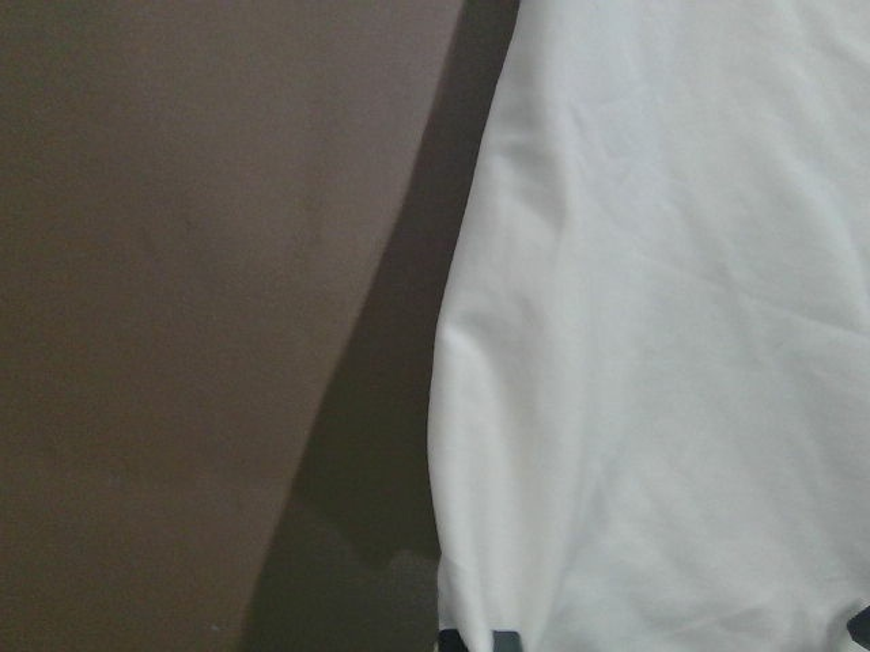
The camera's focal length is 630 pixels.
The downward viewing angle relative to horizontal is 76 degrees.
